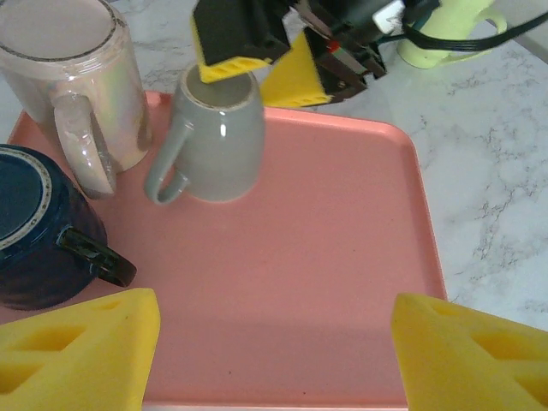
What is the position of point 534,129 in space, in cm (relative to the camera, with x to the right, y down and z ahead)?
(33.2, -9.4, 42.0)

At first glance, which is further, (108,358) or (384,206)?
(384,206)

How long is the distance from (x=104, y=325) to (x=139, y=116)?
231 mm

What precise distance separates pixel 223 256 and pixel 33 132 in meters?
0.21

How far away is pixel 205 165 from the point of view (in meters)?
0.26

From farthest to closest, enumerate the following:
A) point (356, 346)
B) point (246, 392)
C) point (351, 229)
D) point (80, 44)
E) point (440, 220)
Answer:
point (440, 220)
point (351, 229)
point (356, 346)
point (246, 392)
point (80, 44)

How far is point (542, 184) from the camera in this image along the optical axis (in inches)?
14.88

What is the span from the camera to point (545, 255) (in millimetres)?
333

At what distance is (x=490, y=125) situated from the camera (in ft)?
1.35

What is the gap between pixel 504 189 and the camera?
1.199ft

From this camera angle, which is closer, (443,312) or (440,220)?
(443,312)

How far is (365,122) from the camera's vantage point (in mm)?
361

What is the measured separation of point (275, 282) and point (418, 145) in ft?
0.76

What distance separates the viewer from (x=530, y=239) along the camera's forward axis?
340 mm

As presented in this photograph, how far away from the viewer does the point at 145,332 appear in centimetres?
8.7

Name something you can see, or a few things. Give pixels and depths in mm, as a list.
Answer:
- navy mug (34, 223): 182 mm

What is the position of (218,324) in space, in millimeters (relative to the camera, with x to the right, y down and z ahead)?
(-41, 91, 253)

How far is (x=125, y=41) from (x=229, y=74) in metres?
0.07
